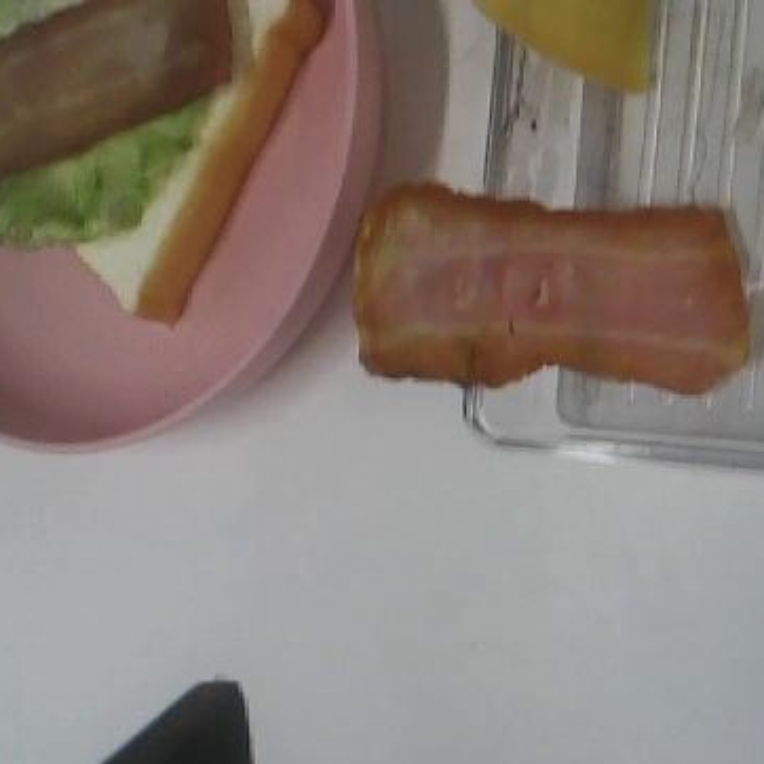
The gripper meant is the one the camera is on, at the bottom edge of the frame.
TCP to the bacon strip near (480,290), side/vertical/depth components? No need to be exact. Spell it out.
Left: one centimetre; up: two centimetres; forward: fourteen centimetres.
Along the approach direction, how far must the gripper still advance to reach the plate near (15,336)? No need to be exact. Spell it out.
Twenty-six centimetres.
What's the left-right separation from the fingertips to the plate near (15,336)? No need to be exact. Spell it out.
Left: seventeen centimetres.
